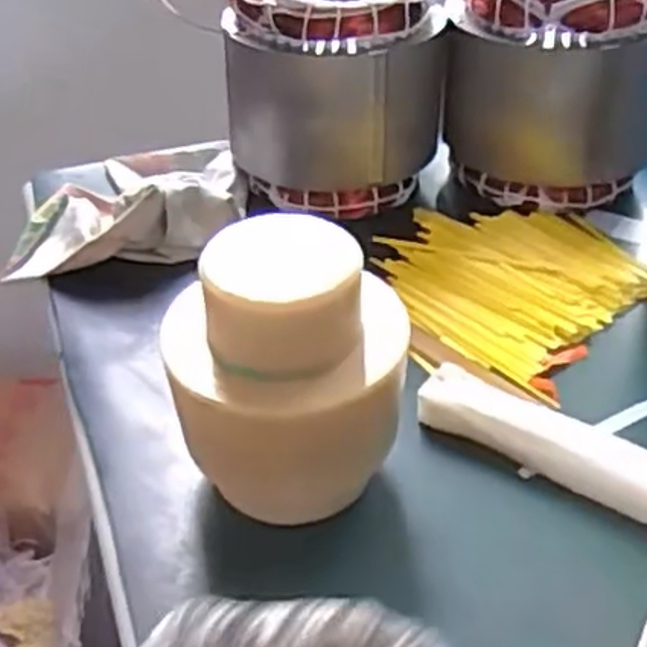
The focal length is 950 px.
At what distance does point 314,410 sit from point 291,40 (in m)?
0.291

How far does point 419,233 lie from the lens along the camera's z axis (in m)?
0.647

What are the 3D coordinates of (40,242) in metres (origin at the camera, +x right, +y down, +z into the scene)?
(-0.197, -0.056, 0.648)

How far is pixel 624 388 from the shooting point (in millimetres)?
530

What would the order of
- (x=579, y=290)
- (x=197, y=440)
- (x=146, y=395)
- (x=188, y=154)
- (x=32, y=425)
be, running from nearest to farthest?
(x=197, y=440) < (x=146, y=395) < (x=579, y=290) < (x=188, y=154) < (x=32, y=425)

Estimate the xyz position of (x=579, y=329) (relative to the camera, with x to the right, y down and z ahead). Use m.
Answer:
(0.149, 0.002, 0.566)

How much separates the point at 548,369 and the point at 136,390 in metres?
0.232

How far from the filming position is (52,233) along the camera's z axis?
64.9cm

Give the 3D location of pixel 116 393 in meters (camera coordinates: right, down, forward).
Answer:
(-0.117, 0.039, 0.541)

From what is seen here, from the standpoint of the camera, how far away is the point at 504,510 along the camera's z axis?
495mm

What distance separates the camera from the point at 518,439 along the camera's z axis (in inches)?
19.06

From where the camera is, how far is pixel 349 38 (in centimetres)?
59.2

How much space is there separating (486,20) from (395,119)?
94mm

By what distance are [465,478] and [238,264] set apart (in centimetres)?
17.8

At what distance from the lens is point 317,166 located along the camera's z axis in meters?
0.649

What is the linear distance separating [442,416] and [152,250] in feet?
0.774

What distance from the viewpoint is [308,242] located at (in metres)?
0.419

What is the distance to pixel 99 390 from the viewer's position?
54.5cm

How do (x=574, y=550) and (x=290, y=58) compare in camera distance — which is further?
(x=290, y=58)

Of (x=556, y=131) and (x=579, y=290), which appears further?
(x=556, y=131)

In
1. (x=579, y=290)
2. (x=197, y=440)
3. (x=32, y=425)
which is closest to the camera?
(x=197, y=440)

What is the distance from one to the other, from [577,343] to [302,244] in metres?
0.215

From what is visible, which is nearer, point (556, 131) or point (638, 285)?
point (638, 285)
